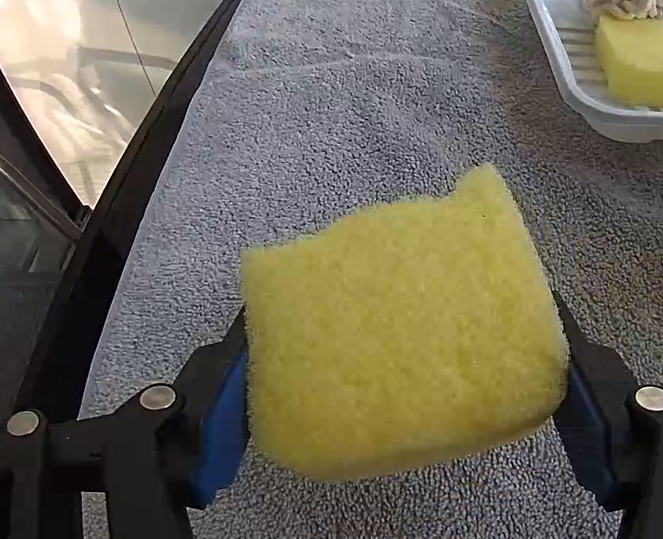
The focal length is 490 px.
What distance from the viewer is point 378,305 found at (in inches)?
3.93

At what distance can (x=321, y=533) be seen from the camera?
14.1 cm

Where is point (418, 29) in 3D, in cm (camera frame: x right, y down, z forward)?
(5.4, -15.5, 28.7)

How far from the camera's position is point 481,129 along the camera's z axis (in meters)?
0.224

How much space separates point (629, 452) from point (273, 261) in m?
0.082

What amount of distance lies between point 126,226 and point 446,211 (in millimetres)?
182

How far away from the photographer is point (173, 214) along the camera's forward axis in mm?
228

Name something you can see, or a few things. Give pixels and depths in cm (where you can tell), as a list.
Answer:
- yellow sponge [397,327]: 9.8 cm
- white tray [554,17]
- grey towel-covered table [343,49]: 28.5 cm

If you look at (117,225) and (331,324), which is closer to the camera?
(331,324)

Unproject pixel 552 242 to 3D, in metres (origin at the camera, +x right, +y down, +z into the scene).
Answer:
(0.088, -0.009, 0.183)

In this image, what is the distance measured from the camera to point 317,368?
0.096 meters

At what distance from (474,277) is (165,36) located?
0.815m

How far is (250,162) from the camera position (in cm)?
23.7

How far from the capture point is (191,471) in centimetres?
7.5

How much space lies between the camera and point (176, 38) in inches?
29.29

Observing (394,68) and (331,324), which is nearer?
(331,324)

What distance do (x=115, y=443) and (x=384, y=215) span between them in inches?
2.91

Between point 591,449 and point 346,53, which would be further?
point 346,53
